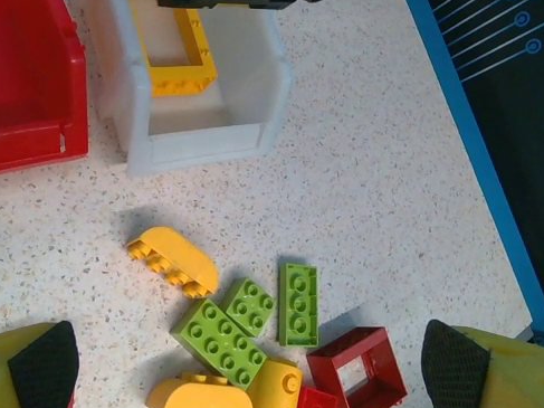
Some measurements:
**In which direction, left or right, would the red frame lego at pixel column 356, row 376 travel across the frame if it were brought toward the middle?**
left

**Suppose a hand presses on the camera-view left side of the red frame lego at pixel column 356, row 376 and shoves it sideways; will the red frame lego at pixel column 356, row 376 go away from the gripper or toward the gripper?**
away from the gripper

